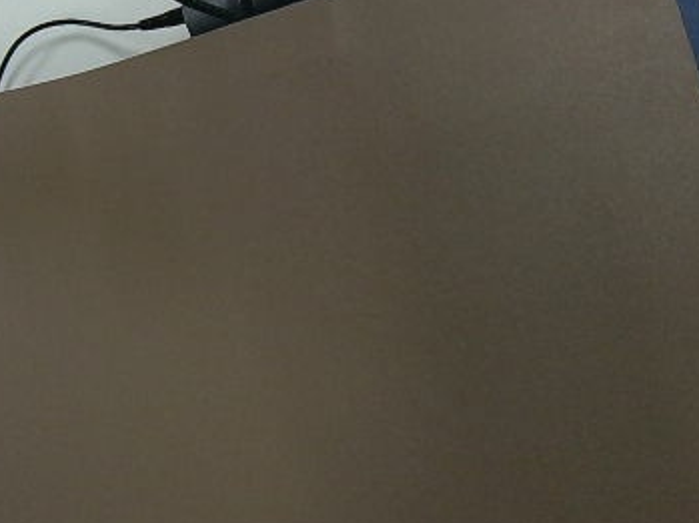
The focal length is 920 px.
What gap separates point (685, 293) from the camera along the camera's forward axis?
342mm

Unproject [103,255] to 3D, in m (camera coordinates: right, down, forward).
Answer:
(-0.111, -0.002, 0.409)

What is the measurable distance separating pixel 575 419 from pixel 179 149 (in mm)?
200

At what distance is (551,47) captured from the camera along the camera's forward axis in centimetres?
37.3

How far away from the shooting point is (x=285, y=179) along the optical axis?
39.3cm

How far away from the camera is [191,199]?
40.3 centimetres

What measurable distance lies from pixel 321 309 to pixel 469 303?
0.194 feet

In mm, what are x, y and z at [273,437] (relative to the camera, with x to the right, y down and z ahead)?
(-30, 69, 372)

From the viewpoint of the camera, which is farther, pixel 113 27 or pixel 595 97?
pixel 113 27

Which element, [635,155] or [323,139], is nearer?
[635,155]

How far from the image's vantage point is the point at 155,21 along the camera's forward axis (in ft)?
1.742

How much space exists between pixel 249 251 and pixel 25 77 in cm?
27.4

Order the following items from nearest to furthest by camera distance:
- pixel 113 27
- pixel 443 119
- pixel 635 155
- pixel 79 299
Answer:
1. pixel 635 155
2. pixel 443 119
3. pixel 79 299
4. pixel 113 27

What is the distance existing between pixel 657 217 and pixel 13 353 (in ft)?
0.911

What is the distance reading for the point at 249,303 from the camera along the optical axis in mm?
386

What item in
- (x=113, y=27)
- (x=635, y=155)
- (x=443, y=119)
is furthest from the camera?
(x=113, y=27)

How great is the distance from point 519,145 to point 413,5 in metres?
0.079

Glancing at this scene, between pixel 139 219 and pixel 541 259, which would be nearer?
pixel 541 259

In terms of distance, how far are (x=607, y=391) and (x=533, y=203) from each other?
0.243 ft

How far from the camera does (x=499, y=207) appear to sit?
36.6cm

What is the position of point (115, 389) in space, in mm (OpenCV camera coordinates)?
(-100, 55, 395)

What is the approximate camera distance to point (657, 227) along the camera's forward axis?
34.9 cm

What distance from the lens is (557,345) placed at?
13.78 inches
